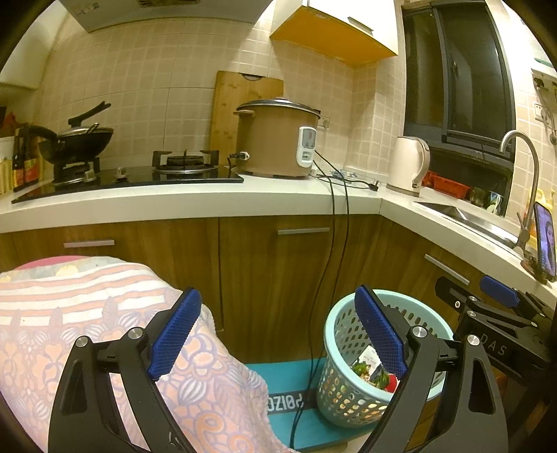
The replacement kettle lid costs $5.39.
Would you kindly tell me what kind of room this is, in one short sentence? It is a kitchen.
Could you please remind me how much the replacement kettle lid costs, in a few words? It costs $5.39.
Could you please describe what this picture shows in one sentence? Two black robotic grippers reach into a kitchen with wooden cabinets, a pale counter holding a stove and appliances, a perforated bin on the floor, and a patterned cloth in the foreground.
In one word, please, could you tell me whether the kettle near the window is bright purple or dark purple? White
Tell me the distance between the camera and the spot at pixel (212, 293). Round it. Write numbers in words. Nineteen inches
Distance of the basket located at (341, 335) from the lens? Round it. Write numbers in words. Sixteen inches
